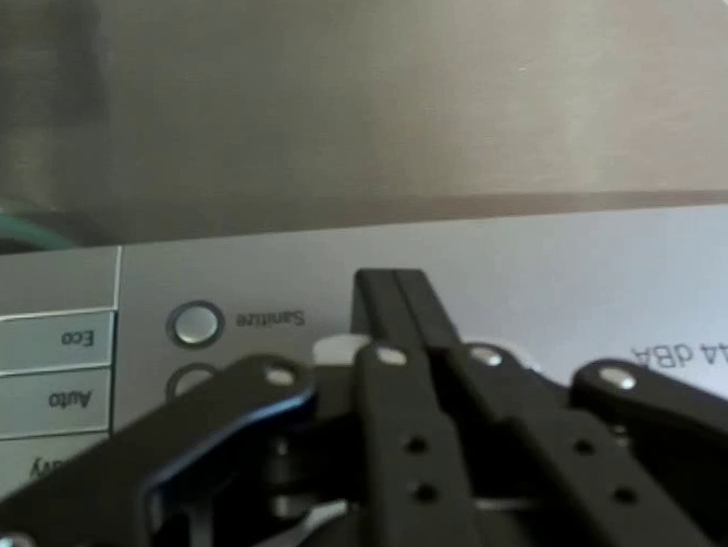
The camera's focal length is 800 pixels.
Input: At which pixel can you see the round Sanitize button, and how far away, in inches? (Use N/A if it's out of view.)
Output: 195,324, 7 in
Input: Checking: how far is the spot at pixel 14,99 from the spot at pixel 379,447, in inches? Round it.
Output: 9
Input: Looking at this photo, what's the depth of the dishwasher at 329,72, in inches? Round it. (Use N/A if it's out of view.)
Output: 11
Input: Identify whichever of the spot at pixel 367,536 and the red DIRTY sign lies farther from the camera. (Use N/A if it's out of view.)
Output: N/A
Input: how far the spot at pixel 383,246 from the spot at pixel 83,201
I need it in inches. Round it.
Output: 4
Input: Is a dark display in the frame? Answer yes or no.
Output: no
